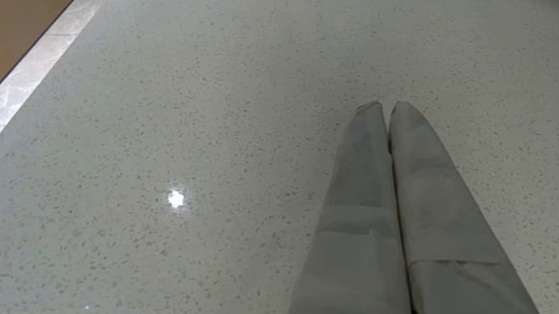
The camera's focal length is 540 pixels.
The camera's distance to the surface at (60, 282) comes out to 378 mm.
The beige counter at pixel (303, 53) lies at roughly 564 mm from the camera.
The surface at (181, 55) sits 575 mm from the camera.
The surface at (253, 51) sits 572 mm from the camera.
